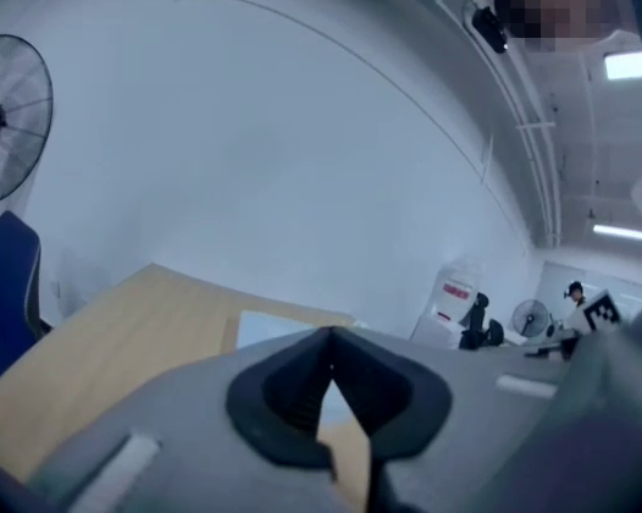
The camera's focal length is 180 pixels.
Estimate the true distance between the spot at (264, 150) and the spot at (167, 145). (in millimetres) Reply in plain English. It's about 423 mm.
Please compute the straight-line distance between the spot at (422, 270) and the spot at (430, 285). (in millimetres) Reply in plain English. 176 mm
Check which of the spot at (181, 309) and the spot at (430, 285) is farther from the camera. Reply in plain English. The spot at (430, 285) sits farther back.
Measure how much further back the spot at (338, 171) is relative to the spot at (264, 150). (in millimetres) Reply in plain English. Depth difference is 149 mm.
